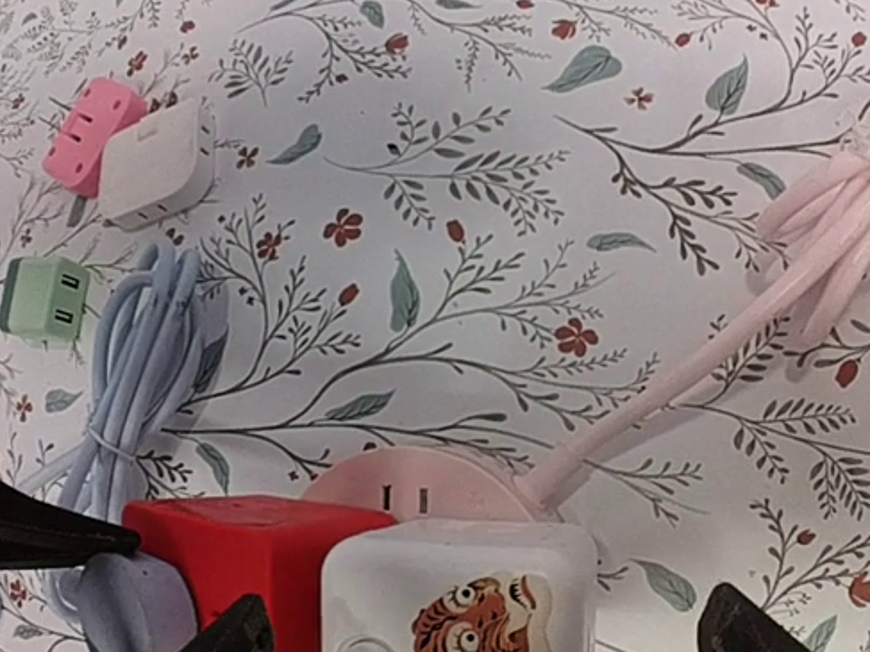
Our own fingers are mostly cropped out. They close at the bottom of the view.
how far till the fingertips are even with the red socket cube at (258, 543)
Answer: 3.0 cm.
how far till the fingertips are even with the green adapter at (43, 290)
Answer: 16.9 cm.
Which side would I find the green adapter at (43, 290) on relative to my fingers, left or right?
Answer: Left.
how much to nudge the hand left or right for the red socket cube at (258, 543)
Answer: 5.1 cm to the left.
